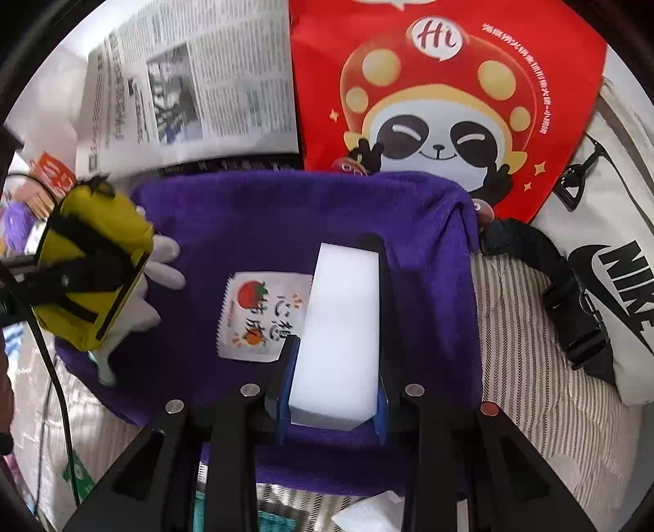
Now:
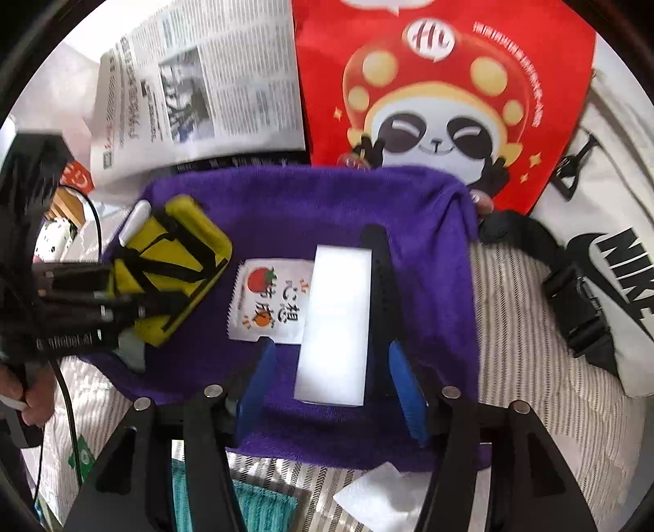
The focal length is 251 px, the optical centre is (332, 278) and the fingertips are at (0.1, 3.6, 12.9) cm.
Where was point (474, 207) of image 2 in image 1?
[476, 216]
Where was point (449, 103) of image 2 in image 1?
[454, 106]
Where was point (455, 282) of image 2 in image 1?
[456, 294]
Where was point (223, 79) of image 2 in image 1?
[213, 77]
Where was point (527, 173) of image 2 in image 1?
[531, 181]
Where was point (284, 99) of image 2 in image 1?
[276, 99]
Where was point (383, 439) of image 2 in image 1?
[382, 462]
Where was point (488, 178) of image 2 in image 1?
[490, 186]
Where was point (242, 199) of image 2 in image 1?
[232, 205]
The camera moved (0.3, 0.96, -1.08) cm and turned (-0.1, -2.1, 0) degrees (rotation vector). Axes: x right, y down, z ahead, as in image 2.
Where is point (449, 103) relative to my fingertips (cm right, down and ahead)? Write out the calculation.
Same point in image 1: (454, 106)
Lens distortion: large, but it mostly cancels out here
Corrected for the turn = (454, 106) rotated by (0.1, 2.1, 0) degrees = (466, 102)
Disparity in x = 466 - 449 = 17 px
Pixels from centre = 466 - 332 = 134 px
Depth = (focal length · move right - pixels from centre · move ahead) / disparity = (251 · 0.3 - 134 · (-1.08)) / 17 = (75.3 - (-144.72)) / 17 = 220.02 / 17 = 12.9 cm
Right of the camera ≈ 8.1 cm
Down from the camera ≈ -12.2 cm
From the fingertips = (right, down, depth) - fingertips = (8.1, -12.2, 12.9) - (0.1, 3.6, 12.9) = (8.0, -15.8, 0.0) cm
Would closing now pinch that exact spot? no
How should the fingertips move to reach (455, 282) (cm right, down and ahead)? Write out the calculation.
Same point in image 1: (456, 294)
Lens distortion: too large to triangulate
Estimated depth ≈ 15.1 cm
Right of the camera ≈ 8.1 cm
Down from the camera ≈ 0.3 cm
From the fingertips = (right, down, depth) - fingertips = (8.1, 0.3, 15.1) - (0.1, 3.6, 12.9) = (8.0, -3.3, 2.2) cm
Would closing now pinch that exact spot? no
